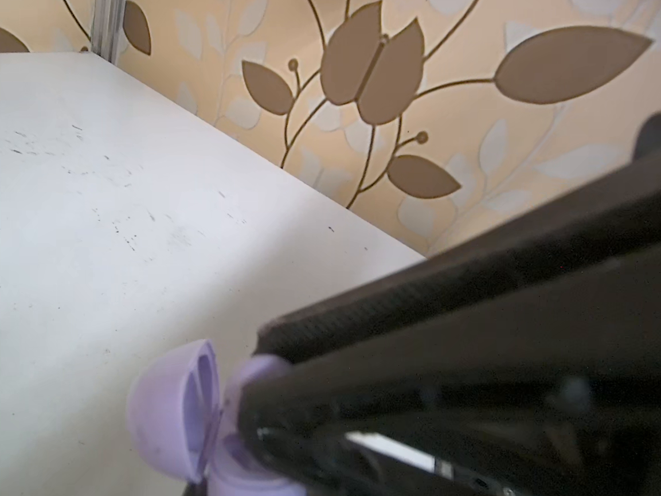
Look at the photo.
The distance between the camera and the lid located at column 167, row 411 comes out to seven centimetres.
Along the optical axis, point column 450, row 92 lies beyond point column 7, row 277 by thirty-six centimetres.
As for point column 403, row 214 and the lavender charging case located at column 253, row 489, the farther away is point column 403, row 214.
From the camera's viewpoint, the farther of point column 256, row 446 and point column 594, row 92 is point column 594, row 92.
